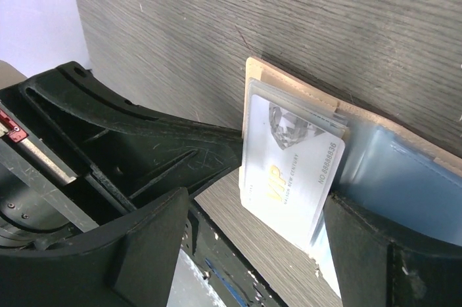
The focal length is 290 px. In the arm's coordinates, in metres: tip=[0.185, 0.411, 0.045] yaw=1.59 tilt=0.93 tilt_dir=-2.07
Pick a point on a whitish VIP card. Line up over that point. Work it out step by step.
Whitish VIP card: pixel (292, 172)
Where the gripper would land: (278, 183)
Gap right in the image ≈ 0.010 m
Gap up in the image ≈ 0.012 m
Image right, in the arm's axes = (cos(yaw), sin(yaw)) = (cos(1.59), sin(1.59)) = (-0.019, 1.000)
Image up, in the arm's axes = (-sin(yaw), cos(yaw)) = (-1.000, -0.019)
Move = gap right × image right + gap up × image up = 0.010 × (-0.019, 1.000) + 0.012 × (-1.000, -0.019) = (-0.012, 0.010) m
Goal = tip + move = (0.185, 0.411) + (-0.012, 0.010) = (0.173, 0.421) m
Length of the move = √((-0.012)² + 0.010²) = 0.016 m
Already lined up (within 0.02 m)? 0.016 < 0.02, so yes
